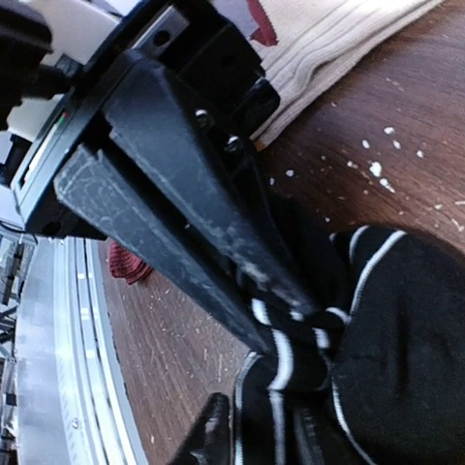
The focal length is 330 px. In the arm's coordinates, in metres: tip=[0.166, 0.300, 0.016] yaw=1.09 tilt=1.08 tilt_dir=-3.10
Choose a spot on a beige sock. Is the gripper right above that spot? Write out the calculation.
Beige sock: at (325, 36)
Going straight down, the gripper lands at: (288, 404)
Offset right in the picture ≈ 0.044 m
Offset up in the picture ≈ 0.145 m
Picture right, in the arm's axes = (cos(yaw), sin(yaw)) = (cos(1.09), sin(1.09)) = (0.462, 0.887)
Picture up, in the arm's axes = (-sin(yaw), cos(yaw)) = (-0.887, 0.462)
Move = offset right * picture right + offset up * picture up = 0.044 * (0.462, 0.887) + 0.145 * (-0.887, 0.462) = (-0.108, 0.106) m
Goal = tip + move = (0.166, 0.300) + (-0.108, 0.106) = (0.058, 0.406) m
Length of the move = sqrt((-0.108)^2 + 0.106^2) = 0.151 m
Lined up (within 0.02 m)? 0.151 >= 0.02, so no
